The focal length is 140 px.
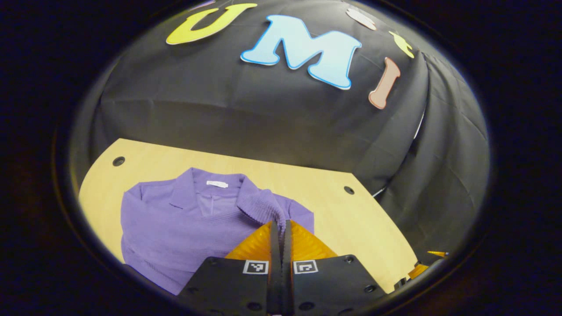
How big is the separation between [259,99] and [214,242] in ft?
1.473

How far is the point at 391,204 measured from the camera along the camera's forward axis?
0.620 m

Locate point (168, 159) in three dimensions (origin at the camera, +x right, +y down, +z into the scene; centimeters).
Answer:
(-36.8, -0.2, 35.3)

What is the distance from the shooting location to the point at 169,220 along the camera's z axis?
18.5 cm

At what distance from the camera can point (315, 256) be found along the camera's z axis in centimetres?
7.1

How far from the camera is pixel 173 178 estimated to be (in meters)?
0.302

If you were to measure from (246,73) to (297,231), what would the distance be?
46.5 cm

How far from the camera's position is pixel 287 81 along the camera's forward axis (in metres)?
0.384

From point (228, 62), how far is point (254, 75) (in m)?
0.107

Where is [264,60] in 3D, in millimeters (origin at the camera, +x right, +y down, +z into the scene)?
(-50, -358, 334)

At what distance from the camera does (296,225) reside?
0.125 metres

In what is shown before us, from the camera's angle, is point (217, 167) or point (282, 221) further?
point (217, 167)

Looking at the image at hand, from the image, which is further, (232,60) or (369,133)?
(369,133)

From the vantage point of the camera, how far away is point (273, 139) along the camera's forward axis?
1.649ft

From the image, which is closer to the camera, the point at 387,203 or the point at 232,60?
the point at 232,60

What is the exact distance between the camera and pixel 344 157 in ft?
2.019

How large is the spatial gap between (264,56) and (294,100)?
0.670ft

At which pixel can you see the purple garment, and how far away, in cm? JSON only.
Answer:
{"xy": [184, 228], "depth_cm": 19.4}
